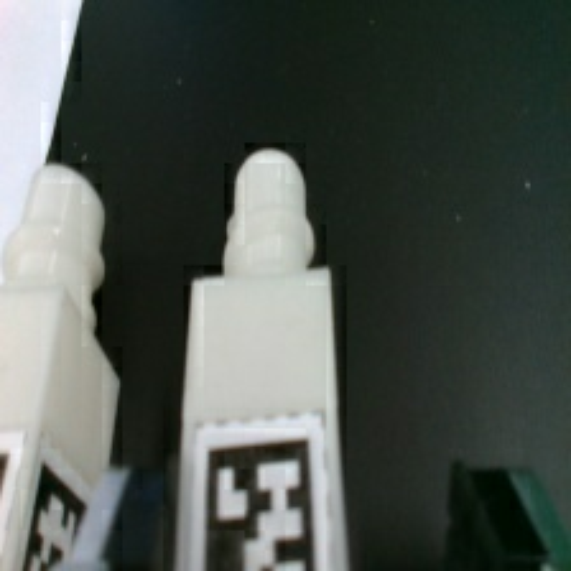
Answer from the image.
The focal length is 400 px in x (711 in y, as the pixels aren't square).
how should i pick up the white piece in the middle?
grip it across the flat sides of its square body, not by the rounded tip.
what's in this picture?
two white pieces with rounded, ridged tips and black-and-white square tags lie side by side, with blurry dark shapes near the bottom edge.
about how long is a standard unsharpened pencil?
about 19 cm
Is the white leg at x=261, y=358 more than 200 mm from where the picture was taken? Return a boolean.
false
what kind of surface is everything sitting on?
a plain black surface
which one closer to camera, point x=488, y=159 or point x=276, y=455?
point x=276, y=455
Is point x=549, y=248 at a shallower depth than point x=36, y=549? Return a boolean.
false
